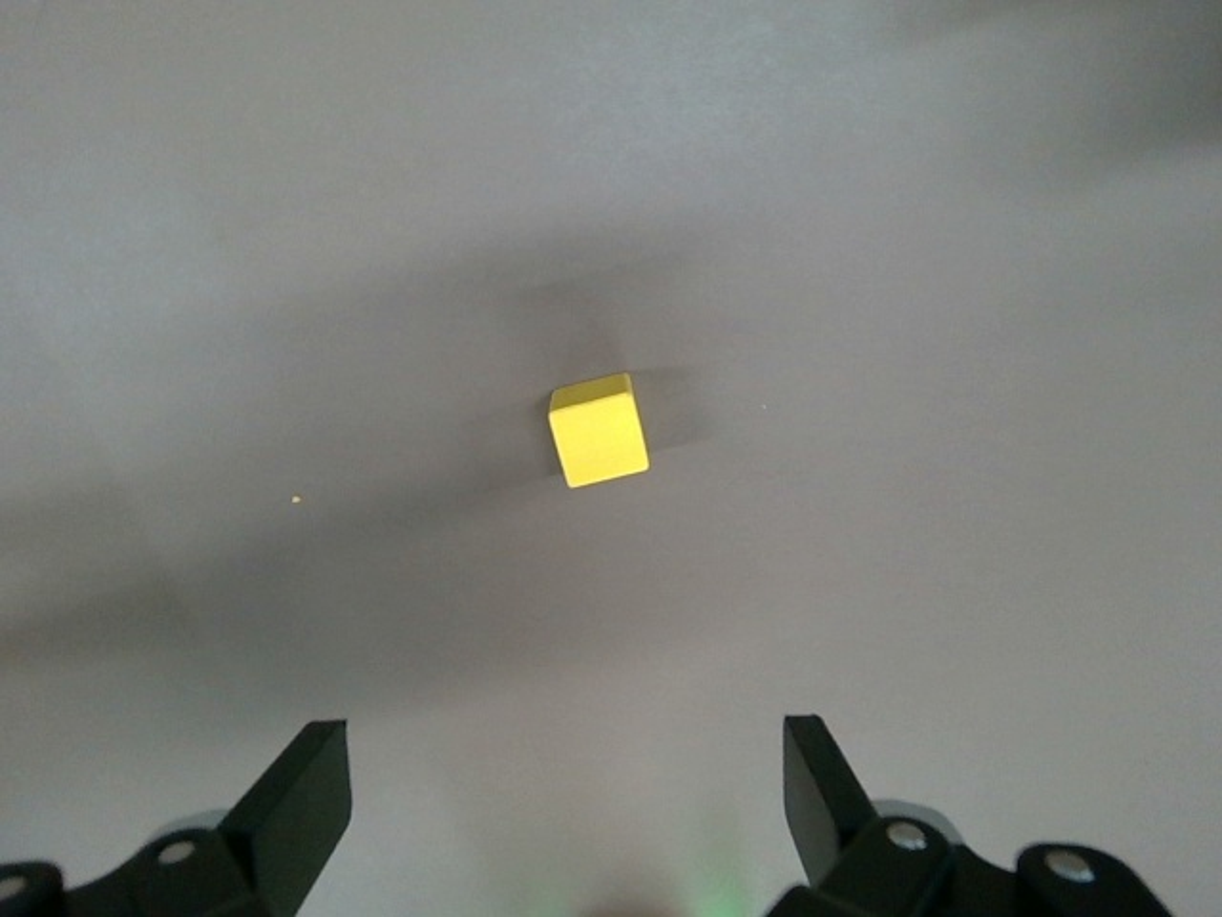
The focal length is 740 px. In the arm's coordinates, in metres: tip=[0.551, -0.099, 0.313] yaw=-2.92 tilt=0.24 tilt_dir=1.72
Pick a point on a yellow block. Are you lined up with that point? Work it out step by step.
Yellow block: pixel (596, 421)
Where the gripper would land: (599, 400)
Gap right in the image ≈ -0.001 m
Gap up in the image ≈ -0.011 m
Image right, in the arm's axes = (cos(yaw), sin(yaw)) = (cos(-2.92), sin(-2.92)) = (-0.976, -0.220)
Image up, in the arm's axes = (-sin(yaw), cos(yaw)) = (0.220, -0.976)
Move = gap right × image right + gap up × image up = -0.001 × (-0.976, -0.220) + (-0.011) × (0.220, -0.976) = (-0.001, 0.011) m
Goal = tip + move = (0.551, -0.099) + (-0.001, 0.011) = (0.550, -0.088) m
Length of the move = √((-0.001)² + 0.011²) = 0.011 m
Lined up (within 0.02 m)? 0.011 < 0.02, so yes
